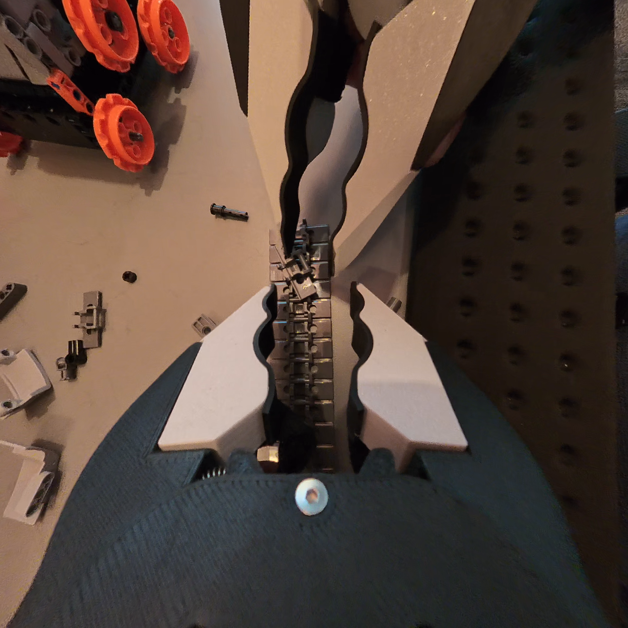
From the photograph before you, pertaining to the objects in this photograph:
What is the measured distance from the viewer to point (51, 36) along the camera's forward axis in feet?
0.46

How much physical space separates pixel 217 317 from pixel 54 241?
0.452 feet

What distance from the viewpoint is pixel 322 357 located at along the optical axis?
16.0 centimetres

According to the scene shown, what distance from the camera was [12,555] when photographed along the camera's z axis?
6.52 inches

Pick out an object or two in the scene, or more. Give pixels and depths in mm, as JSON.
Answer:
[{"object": "grey table", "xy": [153, 237], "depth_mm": 183}, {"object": "dark studded mat", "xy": [509, 305], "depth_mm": 133}, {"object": "dark grey track strip", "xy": [302, 340], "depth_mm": 159}]

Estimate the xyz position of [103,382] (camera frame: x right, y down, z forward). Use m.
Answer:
(-0.139, 0.045, 0.174)

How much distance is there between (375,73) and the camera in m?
0.08

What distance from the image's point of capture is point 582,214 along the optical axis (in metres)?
0.14

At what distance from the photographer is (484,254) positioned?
13.8 centimetres

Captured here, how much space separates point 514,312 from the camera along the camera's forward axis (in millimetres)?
133

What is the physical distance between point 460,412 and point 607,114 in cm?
19.0

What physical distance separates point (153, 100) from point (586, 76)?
0.28 metres

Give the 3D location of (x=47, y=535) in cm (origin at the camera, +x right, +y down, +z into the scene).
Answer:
(-16.7, 13.9, 16.5)

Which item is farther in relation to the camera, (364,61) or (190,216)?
(190,216)

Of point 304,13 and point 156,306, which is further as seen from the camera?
point 156,306

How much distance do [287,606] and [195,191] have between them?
0.688 ft

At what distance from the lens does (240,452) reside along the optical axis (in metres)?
0.06

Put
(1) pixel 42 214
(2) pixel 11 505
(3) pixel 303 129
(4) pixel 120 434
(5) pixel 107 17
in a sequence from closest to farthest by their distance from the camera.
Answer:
(4) pixel 120 434, (3) pixel 303 129, (5) pixel 107 17, (2) pixel 11 505, (1) pixel 42 214
